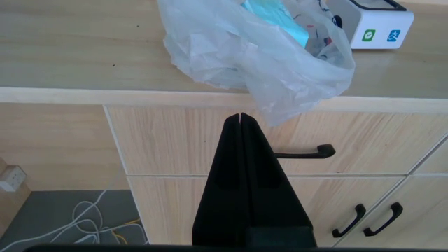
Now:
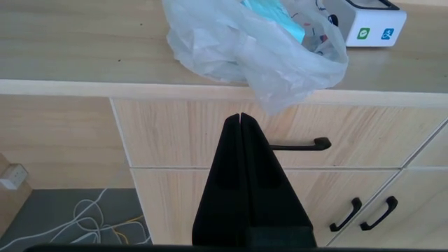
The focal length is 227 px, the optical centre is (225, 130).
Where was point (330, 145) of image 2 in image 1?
[334, 152]
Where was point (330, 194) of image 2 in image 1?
[333, 200]
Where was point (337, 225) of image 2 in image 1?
[340, 231]
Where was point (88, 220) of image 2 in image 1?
[87, 222]
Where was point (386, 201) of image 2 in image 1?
[390, 207]
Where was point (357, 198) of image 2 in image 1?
[361, 204]
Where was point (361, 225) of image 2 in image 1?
[364, 230]
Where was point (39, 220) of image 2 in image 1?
[38, 222]
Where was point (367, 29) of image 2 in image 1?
[373, 31]
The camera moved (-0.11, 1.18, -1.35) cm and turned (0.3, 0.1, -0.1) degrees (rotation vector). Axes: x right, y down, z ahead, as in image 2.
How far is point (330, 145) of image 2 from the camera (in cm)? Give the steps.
Same point in image 1: (334, 152)
Lens distortion: small
Corrected for the turn = (334, 152) rotated by (-0.3, -0.1, 0.1) degrees = (334, 153)
Shift in y = 153 − 145 = 8 px, too small to triangulate
Depth by eye ≈ 34.5 cm
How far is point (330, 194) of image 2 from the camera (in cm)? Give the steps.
Same point in image 1: (333, 200)
Lens distortion: small
Corrected for the turn = (333, 200) rotated by (-0.3, -0.1, 0.1) degrees = (333, 201)
Shift in y = 201 − 194 = 7 px, too small to triangulate
Depth by eye ≈ 45.4 cm
